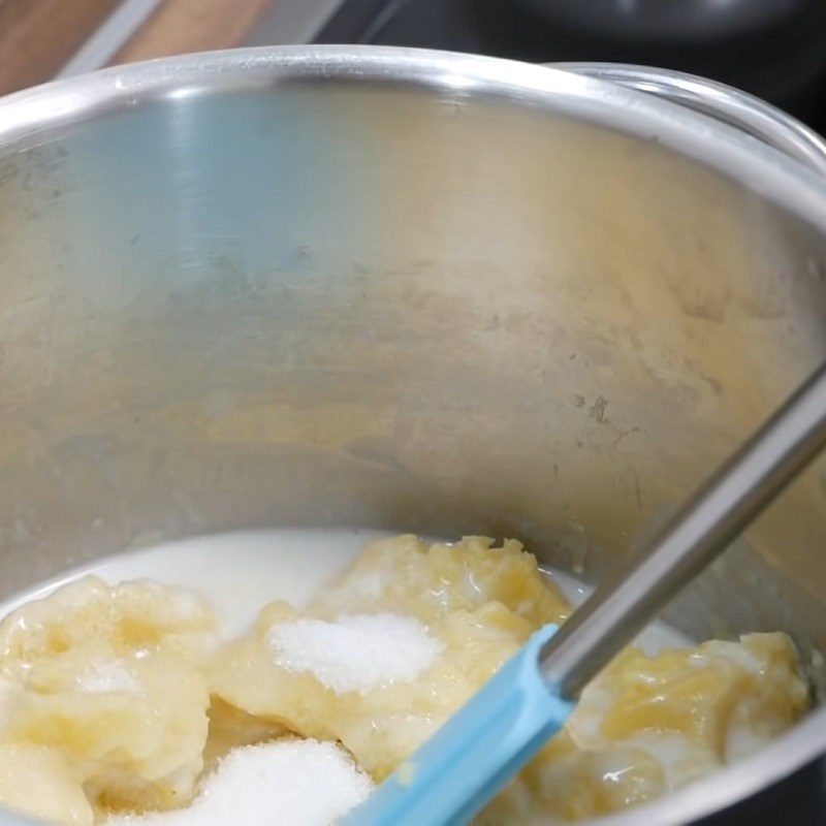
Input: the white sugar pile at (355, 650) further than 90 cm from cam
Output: nope
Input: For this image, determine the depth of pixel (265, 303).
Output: approximately 43.9 cm
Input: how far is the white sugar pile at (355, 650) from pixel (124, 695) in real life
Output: approximately 5.1 cm
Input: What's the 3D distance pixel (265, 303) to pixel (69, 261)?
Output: approximately 4.6 cm
